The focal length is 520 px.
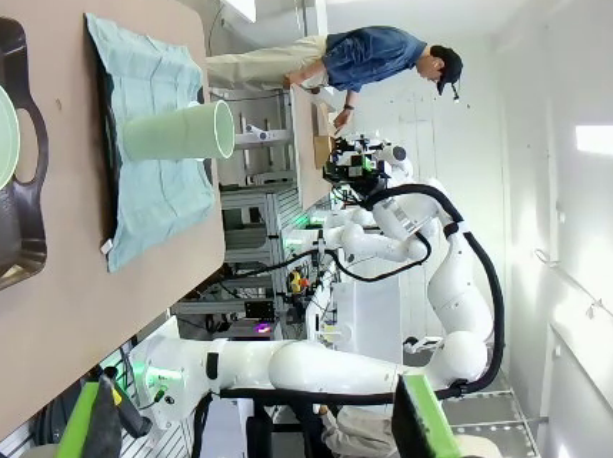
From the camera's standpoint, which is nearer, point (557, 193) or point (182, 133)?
point (182, 133)

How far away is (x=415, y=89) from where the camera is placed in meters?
4.895

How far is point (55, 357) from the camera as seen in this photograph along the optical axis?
0.575 meters

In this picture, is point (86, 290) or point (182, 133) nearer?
point (86, 290)

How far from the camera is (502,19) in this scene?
14.171 feet

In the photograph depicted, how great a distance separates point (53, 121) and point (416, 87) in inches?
184.47

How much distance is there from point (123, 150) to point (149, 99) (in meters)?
0.141

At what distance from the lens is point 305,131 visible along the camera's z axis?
2.644 meters

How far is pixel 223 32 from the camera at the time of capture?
4.065 meters

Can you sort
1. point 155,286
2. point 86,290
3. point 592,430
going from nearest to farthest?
point 86,290 → point 155,286 → point 592,430

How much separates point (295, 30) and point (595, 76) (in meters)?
2.341

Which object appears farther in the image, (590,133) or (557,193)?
(557,193)

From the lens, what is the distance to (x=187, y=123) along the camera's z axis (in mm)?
739

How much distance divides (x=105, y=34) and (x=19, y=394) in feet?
1.676

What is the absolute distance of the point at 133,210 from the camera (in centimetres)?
77.0

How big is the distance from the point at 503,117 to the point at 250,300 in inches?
132.40

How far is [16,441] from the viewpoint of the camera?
64.9 cm

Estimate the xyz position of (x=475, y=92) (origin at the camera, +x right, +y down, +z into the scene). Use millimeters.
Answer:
(1644, -1339, 4767)

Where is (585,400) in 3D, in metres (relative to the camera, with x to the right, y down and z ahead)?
(1.913, 1.158, 3.068)

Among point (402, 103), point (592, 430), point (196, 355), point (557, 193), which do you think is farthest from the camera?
point (402, 103)

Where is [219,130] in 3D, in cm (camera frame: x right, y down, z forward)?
(-13.7, -15.6, 80.2)

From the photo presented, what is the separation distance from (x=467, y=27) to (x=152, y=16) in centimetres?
432.3

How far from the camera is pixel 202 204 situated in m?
1.010
